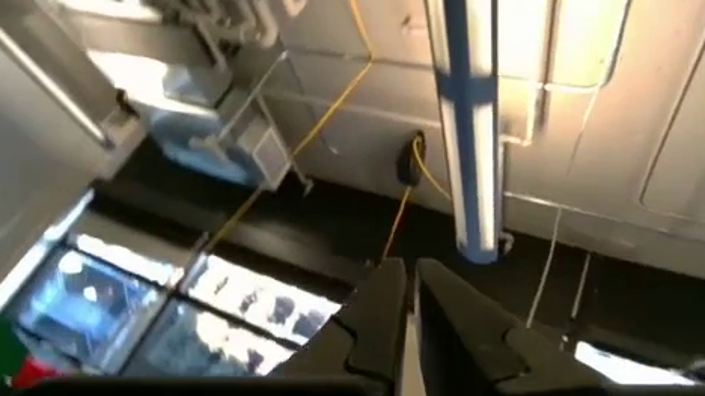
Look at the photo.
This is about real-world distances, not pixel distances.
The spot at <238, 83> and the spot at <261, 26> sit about 0.8 m from each other.
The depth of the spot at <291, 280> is 3.9 m.
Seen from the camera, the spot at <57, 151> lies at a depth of 4.3 m.
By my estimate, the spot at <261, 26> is 2.8 m from the camera.
